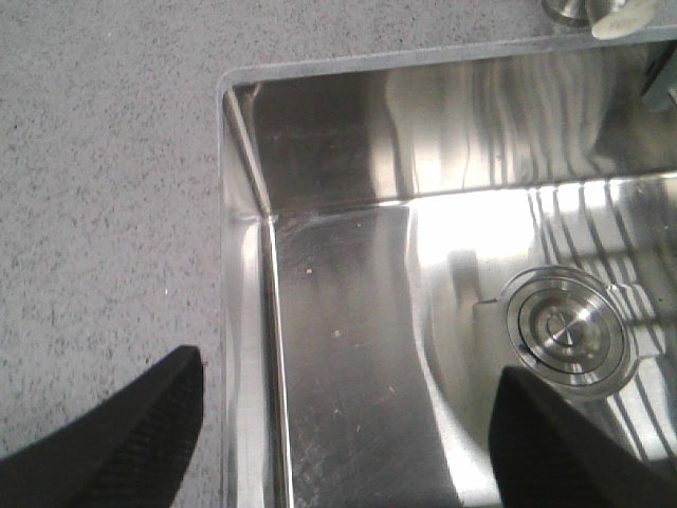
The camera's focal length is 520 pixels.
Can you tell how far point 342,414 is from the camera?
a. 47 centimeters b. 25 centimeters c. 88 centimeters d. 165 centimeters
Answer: a.
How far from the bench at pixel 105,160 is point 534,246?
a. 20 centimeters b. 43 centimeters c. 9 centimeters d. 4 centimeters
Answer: b.
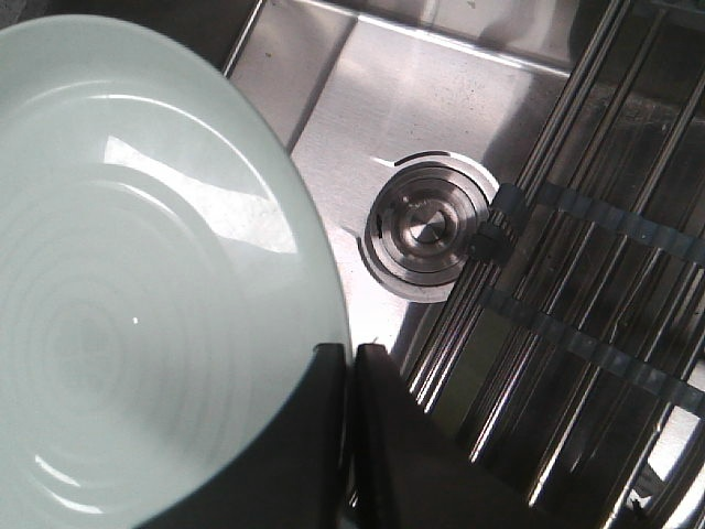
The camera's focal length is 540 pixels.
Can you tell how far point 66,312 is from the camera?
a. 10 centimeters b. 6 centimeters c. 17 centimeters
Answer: c.
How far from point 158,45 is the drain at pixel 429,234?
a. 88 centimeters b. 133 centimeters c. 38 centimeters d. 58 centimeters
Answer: c.
